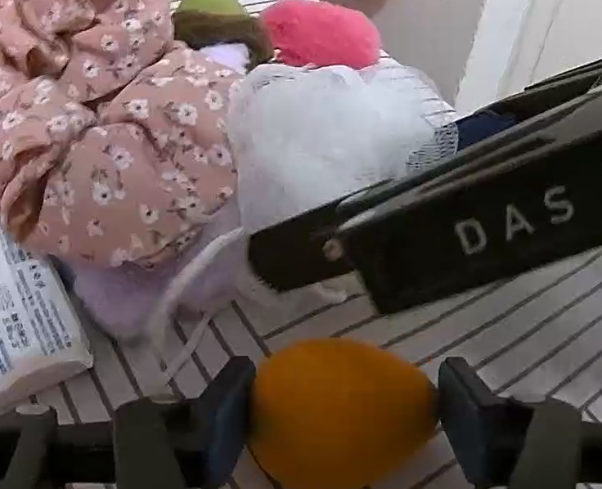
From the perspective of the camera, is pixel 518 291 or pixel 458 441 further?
pixel 518 291

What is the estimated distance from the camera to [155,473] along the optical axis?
0.080 meters

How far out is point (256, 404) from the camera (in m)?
0.135

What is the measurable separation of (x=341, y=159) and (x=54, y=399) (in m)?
0.104

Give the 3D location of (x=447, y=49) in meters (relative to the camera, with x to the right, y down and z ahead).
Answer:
(0.192, -0.258, 0.763)

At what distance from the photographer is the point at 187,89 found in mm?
164

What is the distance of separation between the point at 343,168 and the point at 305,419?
0.066 metres

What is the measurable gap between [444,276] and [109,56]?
0.116 meters

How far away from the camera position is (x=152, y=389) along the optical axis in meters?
0.166

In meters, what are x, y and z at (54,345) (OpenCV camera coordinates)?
(-0.065, 0.026, 0.150)

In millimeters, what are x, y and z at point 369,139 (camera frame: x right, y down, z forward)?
(18, -28, 163)

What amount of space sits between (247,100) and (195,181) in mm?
26

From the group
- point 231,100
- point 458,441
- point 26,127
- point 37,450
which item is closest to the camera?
point 37,450

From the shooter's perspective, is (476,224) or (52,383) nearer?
(476,224)

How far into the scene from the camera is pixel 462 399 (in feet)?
0.396

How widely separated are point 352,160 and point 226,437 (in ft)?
0.264

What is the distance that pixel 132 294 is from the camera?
161mm

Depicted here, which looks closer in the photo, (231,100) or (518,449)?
(518,449)

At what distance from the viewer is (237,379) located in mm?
130

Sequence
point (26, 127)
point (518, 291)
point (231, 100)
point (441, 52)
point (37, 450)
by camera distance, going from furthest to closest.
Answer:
point (441, 52), point (518, 291), point (231, 100), point (26, 127), point (37, 450)

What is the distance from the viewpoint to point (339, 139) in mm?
160

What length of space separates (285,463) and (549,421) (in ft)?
0.207

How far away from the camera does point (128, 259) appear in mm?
146
